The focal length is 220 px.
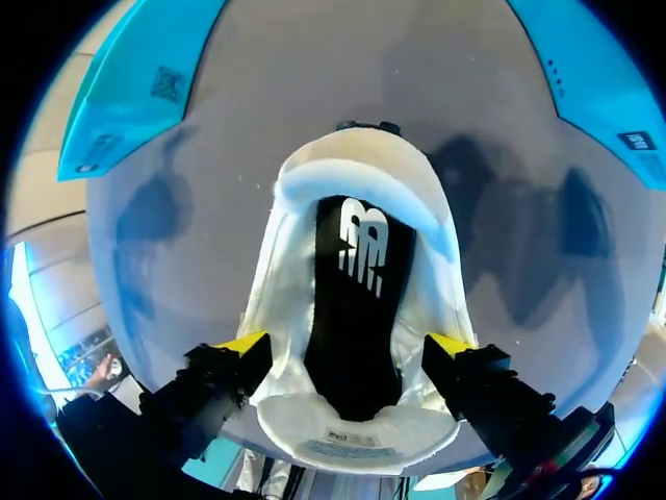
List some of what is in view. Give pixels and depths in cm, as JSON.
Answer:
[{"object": "shoe", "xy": [354, 314], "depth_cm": 13.9}]

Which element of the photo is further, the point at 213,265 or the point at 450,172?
the point at 213,265

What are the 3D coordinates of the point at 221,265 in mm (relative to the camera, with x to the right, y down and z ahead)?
(-129, 9, 197)

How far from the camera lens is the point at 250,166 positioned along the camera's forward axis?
16.8 cm

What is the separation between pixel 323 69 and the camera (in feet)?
0.451

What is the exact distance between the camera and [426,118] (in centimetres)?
13.8

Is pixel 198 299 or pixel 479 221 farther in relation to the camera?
pixel 198 299

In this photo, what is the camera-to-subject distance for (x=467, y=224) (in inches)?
6.06

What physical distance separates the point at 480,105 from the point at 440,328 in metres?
0.177

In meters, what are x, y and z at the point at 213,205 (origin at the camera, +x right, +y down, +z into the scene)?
(-0.132, -0.050, 0.183)

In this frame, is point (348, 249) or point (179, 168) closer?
point (348, 249)

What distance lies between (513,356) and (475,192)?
187 mm

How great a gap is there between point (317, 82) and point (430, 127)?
0.331ft

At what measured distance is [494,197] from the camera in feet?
0.474

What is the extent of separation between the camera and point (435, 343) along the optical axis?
0.092m

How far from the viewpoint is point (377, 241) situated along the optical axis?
0.417 feet

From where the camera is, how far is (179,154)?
175 mm

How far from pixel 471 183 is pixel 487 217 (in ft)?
0.098
